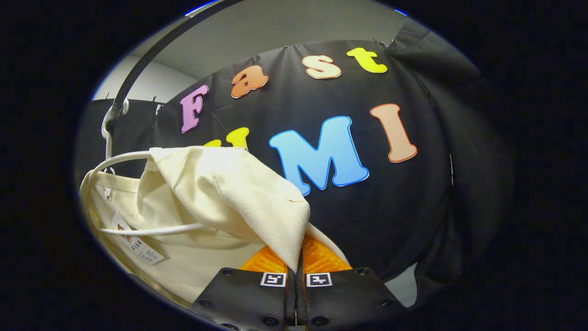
From the camera, how far is pixel (307, 133)?
A. 1.230 meters
B. 0.573 meters
-> B. 0.573 meters
What's the depth of pixel (234, 119) in this frame?
A. 0.638 meters
B. 1.205 meters
-> A. 0.638 meters
Report the depth value at pixel (283, 271).
A. 0.073 meters
B. 0.143 meters
-> A. 0.073 meters
distance camera pixel (264, 73)
A. 0.616 meters
B. 0.132 meters
C. 0.220 meters
D. 0.368 meters
-> A. 0.616 meters
Find out if pixel (383, 218) is farther than 1 meter from the camera
A. No
B. Yes
-> A. No
Quick one: depth of pixel (315, 193)?
A. 0.576 meters
B. 0.090 meters
C. 0.311 meters
D. 0.168 meters
-> A. 0.576 meters
